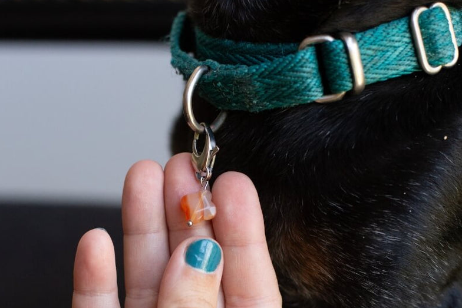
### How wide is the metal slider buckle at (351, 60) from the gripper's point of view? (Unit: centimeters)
Looks like 2.3 cm.

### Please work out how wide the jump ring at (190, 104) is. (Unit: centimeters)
2.2 cm, roughly.

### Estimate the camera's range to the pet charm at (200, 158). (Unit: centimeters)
Depth: 39.3 cm.

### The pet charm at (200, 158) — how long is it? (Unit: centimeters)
It measures roughly 5.7 cm.

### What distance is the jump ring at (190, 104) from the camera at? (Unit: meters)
Roughly 0.379 m.

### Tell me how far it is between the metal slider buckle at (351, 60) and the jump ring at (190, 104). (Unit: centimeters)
It's about 6.0 cm.

